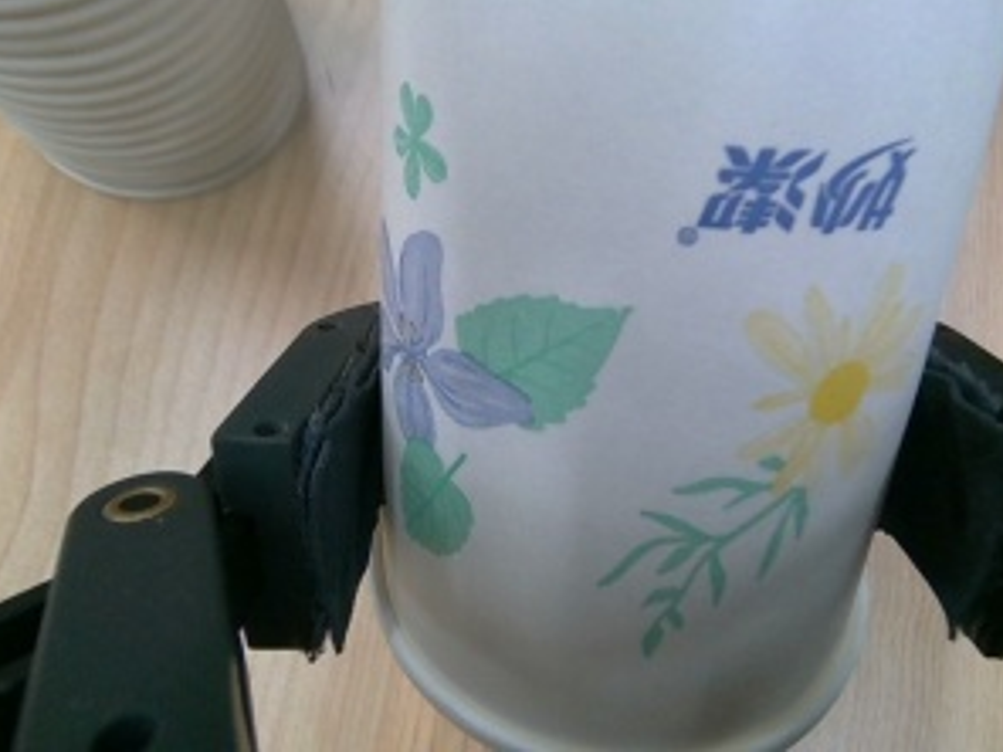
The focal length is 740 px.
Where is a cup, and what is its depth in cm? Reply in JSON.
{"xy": [676, 279], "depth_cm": 5.9}
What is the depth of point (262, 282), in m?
0.184
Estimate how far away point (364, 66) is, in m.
0.202
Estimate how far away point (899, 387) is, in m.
0.071
